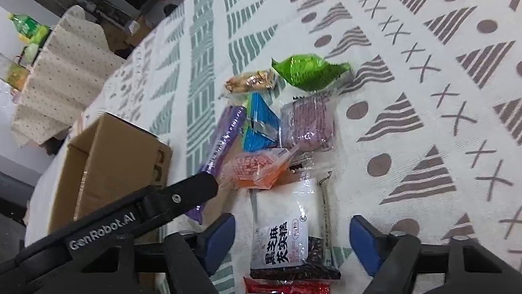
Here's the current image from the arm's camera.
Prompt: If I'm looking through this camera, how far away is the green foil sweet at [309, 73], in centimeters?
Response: ~20.6 cm.

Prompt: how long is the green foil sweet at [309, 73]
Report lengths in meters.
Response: ~0.053 m.

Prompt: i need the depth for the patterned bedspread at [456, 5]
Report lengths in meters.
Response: ~0.182 m.

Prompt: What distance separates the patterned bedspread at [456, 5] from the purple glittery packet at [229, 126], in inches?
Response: ~8.3 in.

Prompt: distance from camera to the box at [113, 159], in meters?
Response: ~0.251 m.

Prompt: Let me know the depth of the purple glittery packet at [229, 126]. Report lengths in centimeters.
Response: ~23.2 cm.

